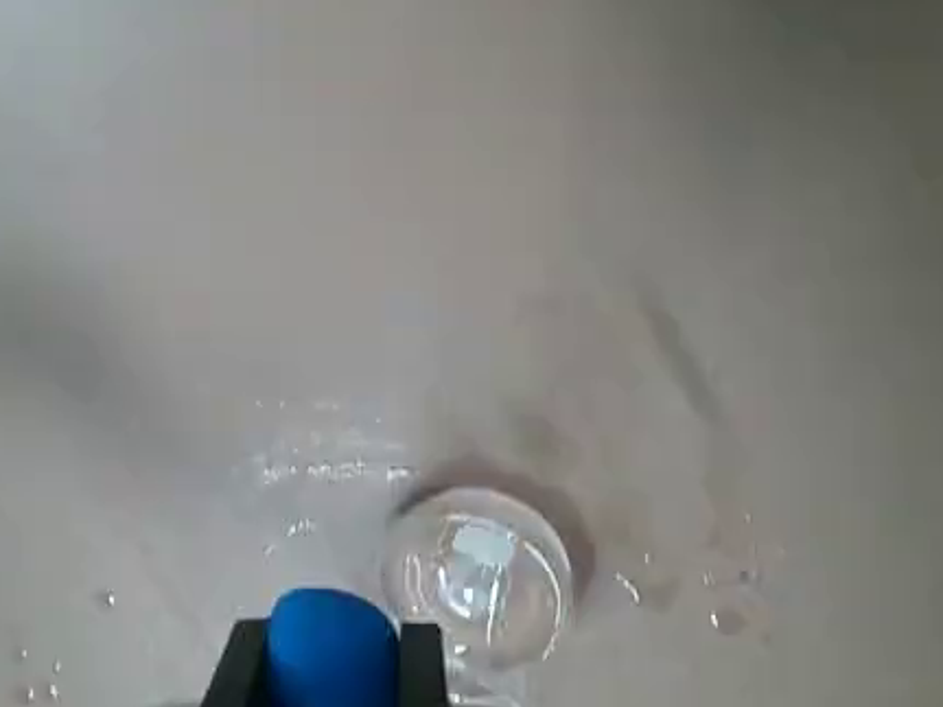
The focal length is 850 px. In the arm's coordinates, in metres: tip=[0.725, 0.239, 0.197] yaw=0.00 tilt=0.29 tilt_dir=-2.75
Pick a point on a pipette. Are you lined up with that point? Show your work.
Pipette: pixel (327, 697)
Spot straight below the gripper: (341, 661)
Offset right in the image ≈ 0.006 m
Offset up in the image ≈ 0.009 m, after correcting for the viewing angle (in raw pixels, the point is below the landing spot)
Image right, in the arm's axes = (cos(yaw), sin(yaw)) = (cos(0.00), sin(0.00)) = (1.000, 0.000)
Image up, in the arm's axes = (-sin(yaw), cos(yaw)) = (0.000, 1.000)
Move = offset right × image right + offset up × image up = 0.006 × (1.000, 0.000) + 0.009 × (0.000, 1.000) = (0.006, 0.009) m
New position = tip + move = (0.725, 0.239) + (0.006, 0.009) = (0.731, 0.248) m
Length of the move = √(0.006² + 0.009²) = 0.011 m
Lined up (within 0.02 m)? 0.011 < 0.02, so yes
